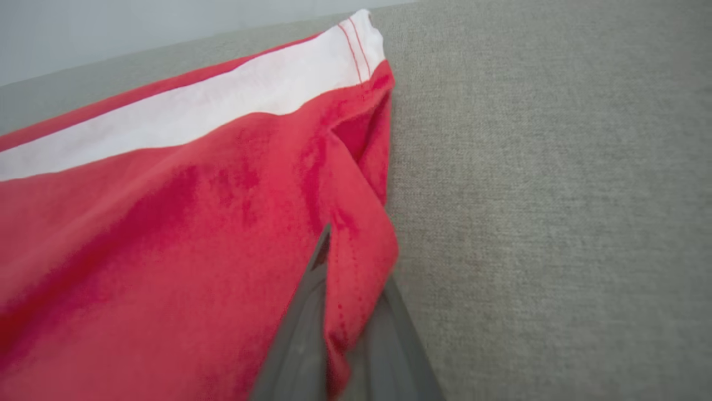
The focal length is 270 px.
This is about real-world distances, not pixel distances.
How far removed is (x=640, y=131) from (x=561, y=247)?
83mm

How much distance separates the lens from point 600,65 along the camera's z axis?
0.15 m

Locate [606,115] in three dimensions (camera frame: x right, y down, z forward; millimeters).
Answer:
(131, -44, 136)

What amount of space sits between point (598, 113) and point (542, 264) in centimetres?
9.5

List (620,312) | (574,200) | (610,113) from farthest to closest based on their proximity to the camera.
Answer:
(610,113), (574,200), (620,312)

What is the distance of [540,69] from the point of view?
0.16 m

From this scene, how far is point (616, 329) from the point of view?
9.0 centimetres

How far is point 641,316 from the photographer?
9.1 cm

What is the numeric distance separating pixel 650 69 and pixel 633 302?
5.69 inches

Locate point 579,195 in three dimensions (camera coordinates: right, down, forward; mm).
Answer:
(98, -2, 115)

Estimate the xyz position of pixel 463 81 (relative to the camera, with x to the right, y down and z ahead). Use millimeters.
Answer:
(66, -71, 163)

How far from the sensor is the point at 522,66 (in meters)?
0.16

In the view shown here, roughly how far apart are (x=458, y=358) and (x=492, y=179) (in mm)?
77

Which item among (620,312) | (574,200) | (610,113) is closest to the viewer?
(620,312)

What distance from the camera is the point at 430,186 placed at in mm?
127

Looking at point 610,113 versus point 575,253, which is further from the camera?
point 610,113

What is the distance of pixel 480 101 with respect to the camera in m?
0.15

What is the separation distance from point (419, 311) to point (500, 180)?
7.0 centimetres

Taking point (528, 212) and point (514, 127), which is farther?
point (514, 127)

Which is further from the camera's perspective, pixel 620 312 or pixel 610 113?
pixel 610 113

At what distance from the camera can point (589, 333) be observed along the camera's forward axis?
0.299 ft

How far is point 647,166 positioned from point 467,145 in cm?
8.0

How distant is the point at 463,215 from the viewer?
4.64 inches
